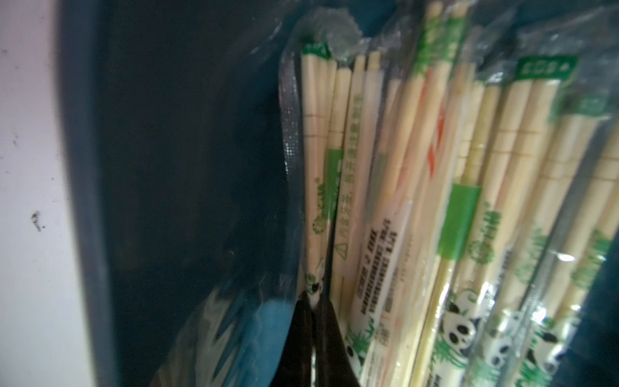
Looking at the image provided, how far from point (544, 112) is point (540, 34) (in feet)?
0.07

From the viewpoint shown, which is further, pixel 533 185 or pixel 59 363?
pixel 59 363

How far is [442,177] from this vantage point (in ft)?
0.23

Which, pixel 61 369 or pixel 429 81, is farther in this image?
pixel 61 369

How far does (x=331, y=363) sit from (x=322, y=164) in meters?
0.06

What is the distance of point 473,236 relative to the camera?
0.08 metres

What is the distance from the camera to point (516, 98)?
0.211 feet

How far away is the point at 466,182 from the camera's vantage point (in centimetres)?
7.4

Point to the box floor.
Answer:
[184, 167]

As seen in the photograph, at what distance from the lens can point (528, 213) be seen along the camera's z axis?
7.1cm

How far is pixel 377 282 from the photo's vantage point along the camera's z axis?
79 mm

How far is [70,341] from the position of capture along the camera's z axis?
0.14 meters

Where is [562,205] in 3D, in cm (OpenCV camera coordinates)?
(7.9, 0.4, 6.7)

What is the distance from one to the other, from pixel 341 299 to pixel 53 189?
0.15 metres

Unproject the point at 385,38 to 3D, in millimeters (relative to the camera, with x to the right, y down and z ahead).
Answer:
(24, -46, 70)

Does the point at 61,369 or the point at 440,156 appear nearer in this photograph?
the point at 440,156

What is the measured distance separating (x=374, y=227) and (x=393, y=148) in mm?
27

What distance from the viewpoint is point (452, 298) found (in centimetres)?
8.4
